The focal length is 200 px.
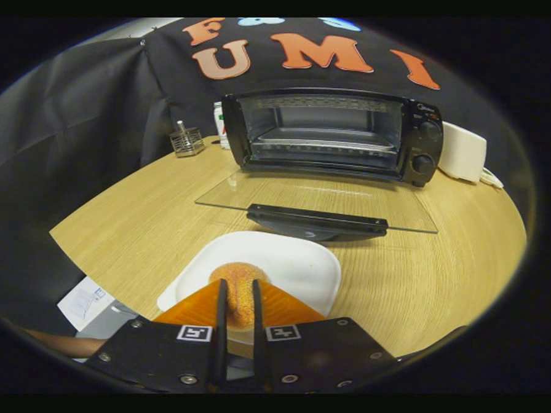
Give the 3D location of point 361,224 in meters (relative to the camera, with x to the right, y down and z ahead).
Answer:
(0.089, 0.019, 0.193)

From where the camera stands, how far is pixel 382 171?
1.017ft

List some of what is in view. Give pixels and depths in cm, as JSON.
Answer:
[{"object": "toaster oven", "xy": [333, 135], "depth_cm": 42.0}, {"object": "white plate", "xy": [299, 264], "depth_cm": 20.5}]

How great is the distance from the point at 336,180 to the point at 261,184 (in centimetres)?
13.8

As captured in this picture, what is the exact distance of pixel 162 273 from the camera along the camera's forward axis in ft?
0.67

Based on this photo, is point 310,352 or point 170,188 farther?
point 170,188

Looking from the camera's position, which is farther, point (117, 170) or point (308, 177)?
point (117, 170)

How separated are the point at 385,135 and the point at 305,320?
40.9 centimetres

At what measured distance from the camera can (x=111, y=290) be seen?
17.4 centimetres

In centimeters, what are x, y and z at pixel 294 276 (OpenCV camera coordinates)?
(2.2, 8.0, 19.3)

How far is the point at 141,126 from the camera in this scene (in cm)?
84.4

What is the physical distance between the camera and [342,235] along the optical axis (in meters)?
0.21

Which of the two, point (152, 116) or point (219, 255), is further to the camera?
point (152, 116)

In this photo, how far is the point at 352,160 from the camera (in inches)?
13.21

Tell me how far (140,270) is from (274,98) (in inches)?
14.77

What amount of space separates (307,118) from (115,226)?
0.55 meters

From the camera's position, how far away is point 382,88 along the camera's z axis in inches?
21.73

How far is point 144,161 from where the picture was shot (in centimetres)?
96.0
